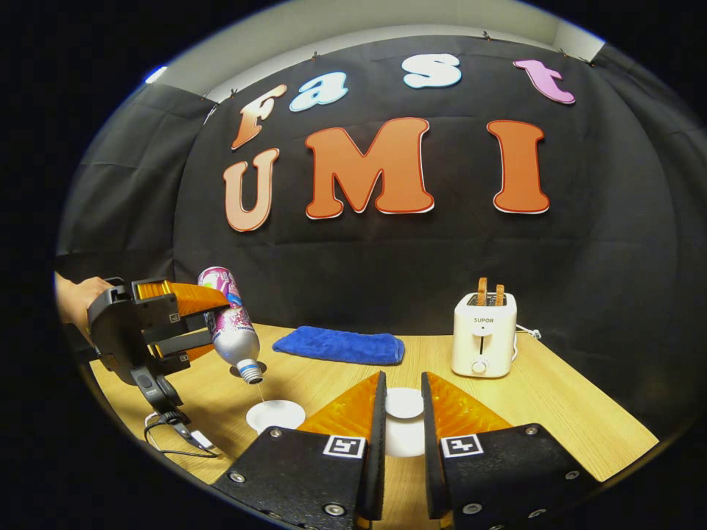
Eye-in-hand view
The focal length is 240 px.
Give an estimate of the distance between the spot at pixel x=414, y=293 and the spot at pixel x=456, y=378.
a. 6.5 inches b. 3.6 inches c. 11.9 inches
c
Tell me whether the spot at pixel x=456, y=378 is closer to the camera than the spot at pixel x=416, y=270.
a. Yes b. No
a
depth from camera for the spot at pixel x=403, y=251
a. 14.0 inches b. 24.8 inches
b
Which of the spot at pixel x=267, y=218 or the spot at pixel x=414, y=293 is the shorter distance from the camera?
a. the spot at pixel x=267, y=218 b. the spot at pixel x=414, y=293
b
